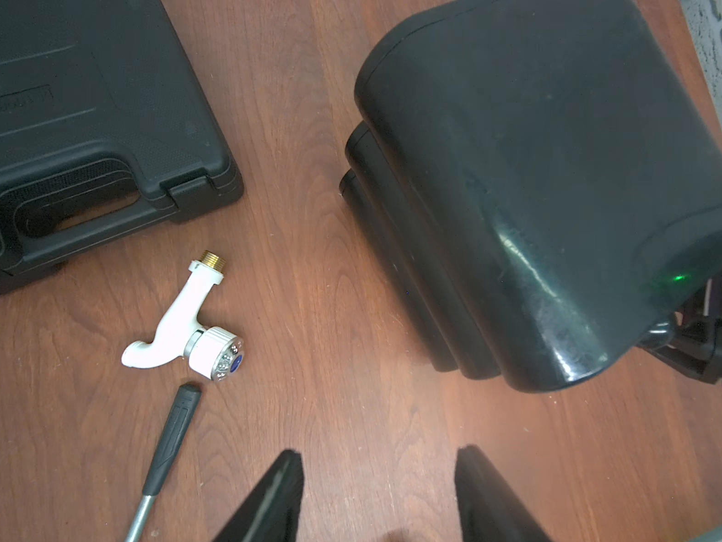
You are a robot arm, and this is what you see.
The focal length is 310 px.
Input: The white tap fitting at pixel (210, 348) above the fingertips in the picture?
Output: yes
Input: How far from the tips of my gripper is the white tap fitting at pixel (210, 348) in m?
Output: approximately 0.206 m
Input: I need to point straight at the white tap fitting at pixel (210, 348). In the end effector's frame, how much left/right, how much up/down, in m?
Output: left: 0.138 m, then down: 0.068 m
